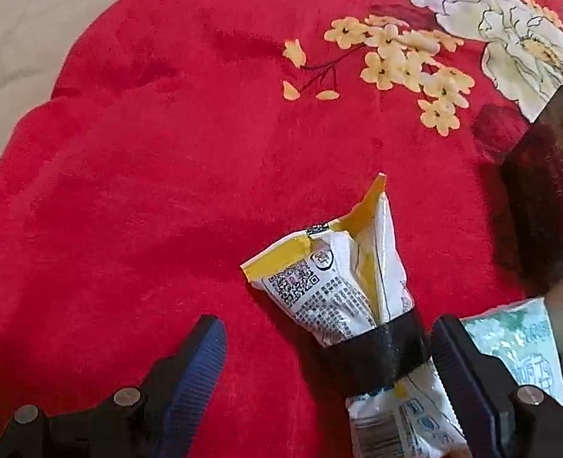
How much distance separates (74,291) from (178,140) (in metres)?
0.08

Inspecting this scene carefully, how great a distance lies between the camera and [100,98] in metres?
0.18

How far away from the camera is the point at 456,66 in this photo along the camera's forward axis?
197 mm

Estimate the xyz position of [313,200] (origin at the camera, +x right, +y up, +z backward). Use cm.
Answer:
(1.3, 1.2, -15.8)

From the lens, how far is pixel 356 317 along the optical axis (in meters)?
0.12

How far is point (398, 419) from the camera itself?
4.17 inches

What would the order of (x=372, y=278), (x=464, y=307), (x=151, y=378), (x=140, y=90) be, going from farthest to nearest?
(x=140, y=90) > (x=464, y=307) > (x=372, y=278) > (x=151, y=378)

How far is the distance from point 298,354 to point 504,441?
0.281ft

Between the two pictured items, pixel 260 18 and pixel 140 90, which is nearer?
pixel 140 90

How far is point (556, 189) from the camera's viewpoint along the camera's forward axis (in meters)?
0.14

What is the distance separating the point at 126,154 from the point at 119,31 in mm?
96

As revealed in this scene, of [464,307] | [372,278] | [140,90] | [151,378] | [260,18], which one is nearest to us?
[151,378]

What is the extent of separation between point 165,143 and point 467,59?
18.8 cm

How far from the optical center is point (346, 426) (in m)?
0.12

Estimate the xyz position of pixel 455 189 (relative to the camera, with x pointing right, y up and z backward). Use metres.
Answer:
(0.084, 0.019, -0.167)

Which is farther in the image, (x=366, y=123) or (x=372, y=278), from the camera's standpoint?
(x=366, y=123)

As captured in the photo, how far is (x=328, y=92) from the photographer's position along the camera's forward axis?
0.18 meters

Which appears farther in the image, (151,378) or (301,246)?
(301,246)

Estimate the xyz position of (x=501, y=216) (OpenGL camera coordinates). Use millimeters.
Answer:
(110, 6, -165)

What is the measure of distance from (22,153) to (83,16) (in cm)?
13.0

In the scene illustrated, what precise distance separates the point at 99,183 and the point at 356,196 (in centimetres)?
11.3

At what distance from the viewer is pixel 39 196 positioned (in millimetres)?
141

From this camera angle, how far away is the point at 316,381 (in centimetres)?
13.1
